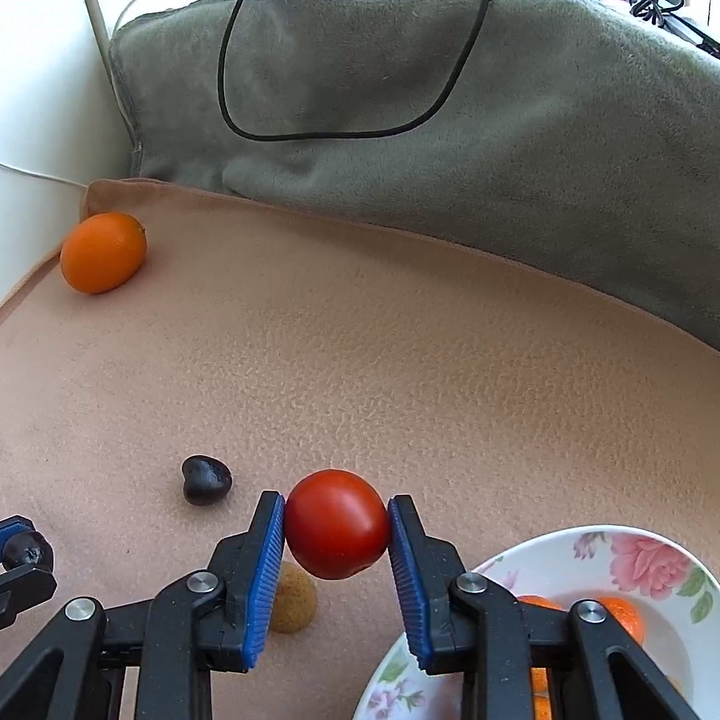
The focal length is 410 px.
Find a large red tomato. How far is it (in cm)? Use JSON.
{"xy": [337, 529], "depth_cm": 10.9}
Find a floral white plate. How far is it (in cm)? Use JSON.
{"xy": [389, 714], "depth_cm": 11.1}
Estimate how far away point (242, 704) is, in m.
0.13
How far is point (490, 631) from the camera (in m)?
0.06
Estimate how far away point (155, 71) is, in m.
0.24
